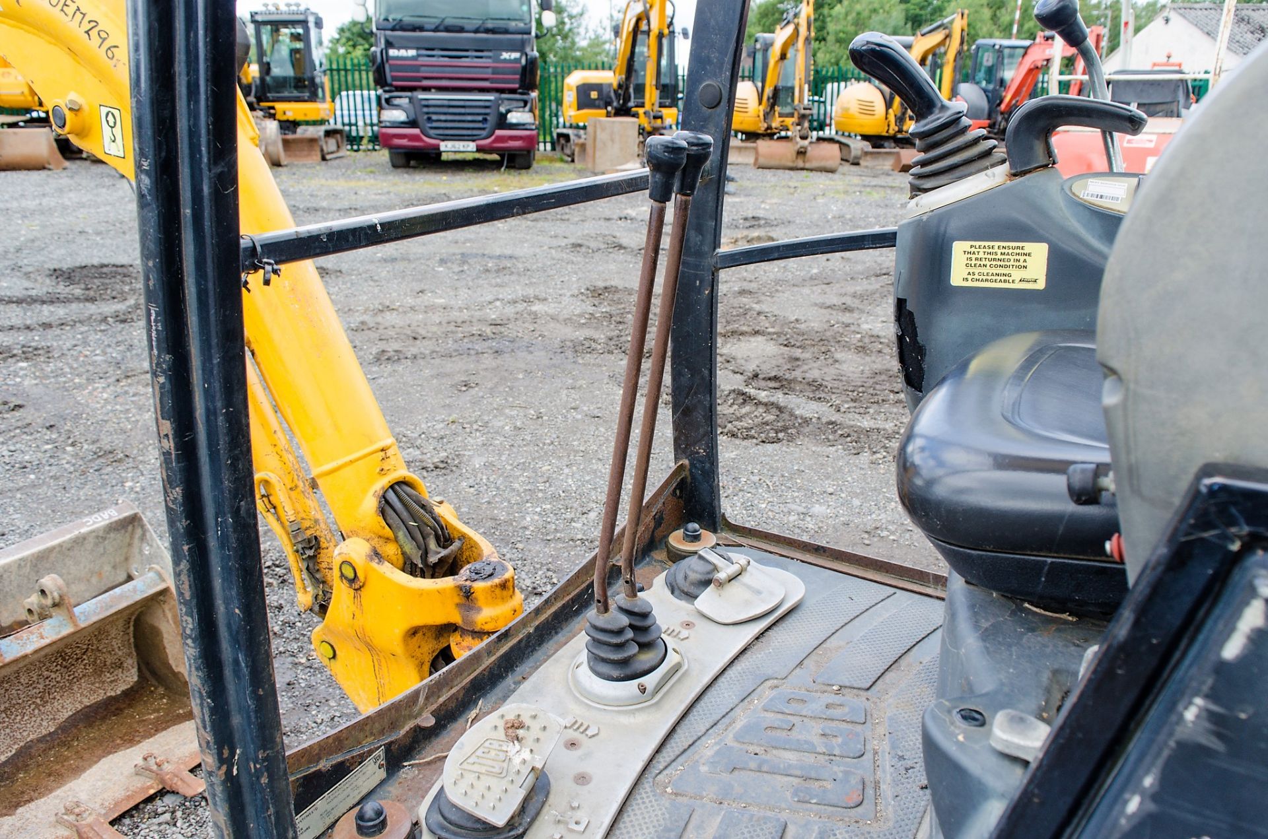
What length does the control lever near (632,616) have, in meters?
0.67 meters
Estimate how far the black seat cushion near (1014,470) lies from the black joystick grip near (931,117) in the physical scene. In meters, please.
0.71 meters
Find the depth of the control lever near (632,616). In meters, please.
1.74 meters
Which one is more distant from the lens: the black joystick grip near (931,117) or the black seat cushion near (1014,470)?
The black joystick grip
